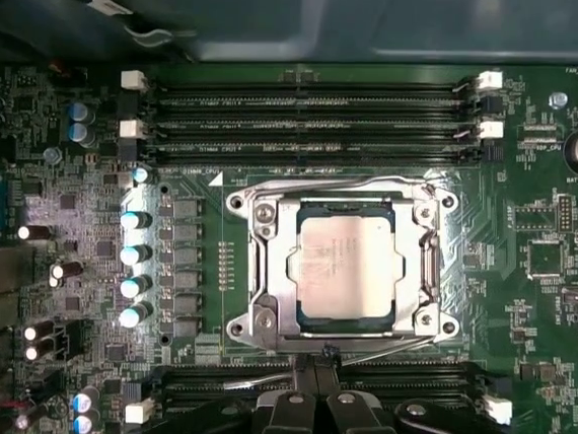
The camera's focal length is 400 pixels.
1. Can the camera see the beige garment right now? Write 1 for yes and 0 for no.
0
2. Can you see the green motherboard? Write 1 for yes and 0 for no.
1
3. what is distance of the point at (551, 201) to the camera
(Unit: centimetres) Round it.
18 cm
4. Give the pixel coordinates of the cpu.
(346, 271)
